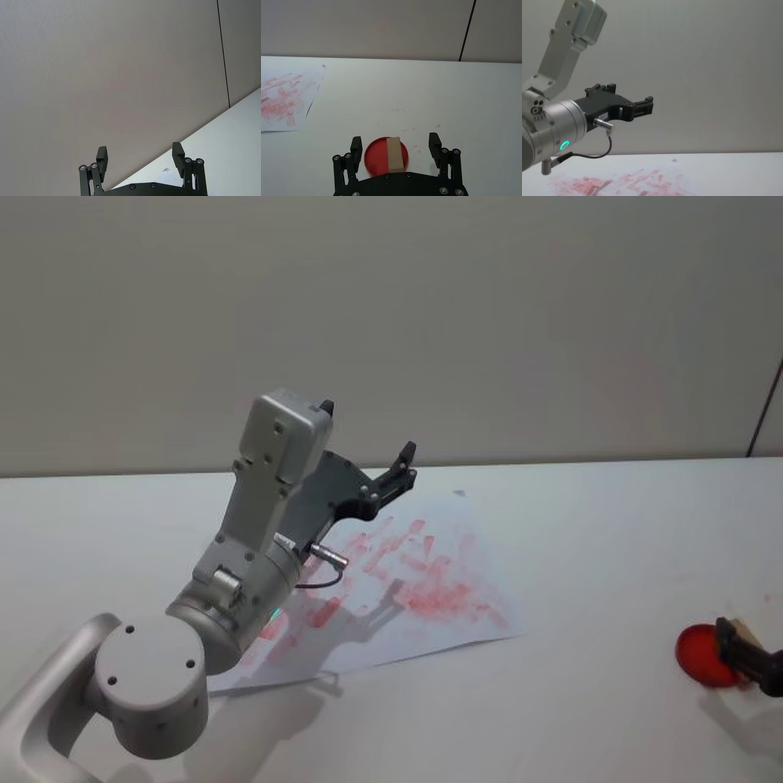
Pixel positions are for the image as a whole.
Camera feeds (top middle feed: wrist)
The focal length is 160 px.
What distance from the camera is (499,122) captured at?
0.278m

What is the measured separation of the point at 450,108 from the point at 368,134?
161 mm

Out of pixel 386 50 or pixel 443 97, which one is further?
pixel 386 50

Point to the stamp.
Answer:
[395,153]

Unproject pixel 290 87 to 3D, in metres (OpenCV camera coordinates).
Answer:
(-0.237, -0.026, 0.375)

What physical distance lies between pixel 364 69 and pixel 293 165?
262 millimetres

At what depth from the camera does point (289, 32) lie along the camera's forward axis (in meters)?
0.431

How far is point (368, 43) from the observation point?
1.407 feet

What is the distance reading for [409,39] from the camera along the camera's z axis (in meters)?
0.407

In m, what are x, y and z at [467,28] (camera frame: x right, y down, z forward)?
(0.178, -0.161, 0.367)

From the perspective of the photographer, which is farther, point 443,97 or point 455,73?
point 455,73

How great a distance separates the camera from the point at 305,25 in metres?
0.413

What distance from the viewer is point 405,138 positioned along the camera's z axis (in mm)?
264

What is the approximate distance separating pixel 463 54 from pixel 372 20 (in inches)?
9.62

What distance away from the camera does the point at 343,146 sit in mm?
257

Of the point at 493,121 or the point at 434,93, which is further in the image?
the point at 434,93

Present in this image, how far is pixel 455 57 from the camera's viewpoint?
0.426m

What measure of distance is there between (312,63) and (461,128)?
407mm
